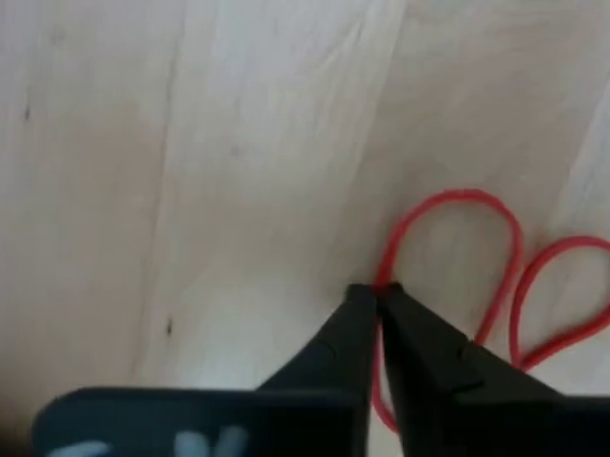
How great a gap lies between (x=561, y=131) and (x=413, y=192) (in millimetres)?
34

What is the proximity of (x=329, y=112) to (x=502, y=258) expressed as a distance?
0.054 meters

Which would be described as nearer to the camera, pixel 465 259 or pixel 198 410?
pixel 198 410

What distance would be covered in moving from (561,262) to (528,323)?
17 millimetres

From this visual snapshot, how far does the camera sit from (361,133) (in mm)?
93

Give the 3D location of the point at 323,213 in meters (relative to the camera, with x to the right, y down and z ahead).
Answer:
(0.005, -0.003, 0.099)

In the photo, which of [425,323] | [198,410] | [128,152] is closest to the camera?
[198,410]

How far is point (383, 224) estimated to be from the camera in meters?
0.098

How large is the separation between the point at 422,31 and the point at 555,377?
92mm

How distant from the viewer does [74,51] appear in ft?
0.315

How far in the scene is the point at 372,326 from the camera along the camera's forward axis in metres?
0.080

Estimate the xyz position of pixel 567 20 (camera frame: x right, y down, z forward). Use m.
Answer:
(0.053, -0.042, 0.081)

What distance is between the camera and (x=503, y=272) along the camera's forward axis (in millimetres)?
97

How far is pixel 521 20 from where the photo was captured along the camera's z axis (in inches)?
3.22

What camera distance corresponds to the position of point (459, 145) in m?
0.090

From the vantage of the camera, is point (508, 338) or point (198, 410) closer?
point (198, 410)

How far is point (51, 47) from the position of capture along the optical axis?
0.096 m
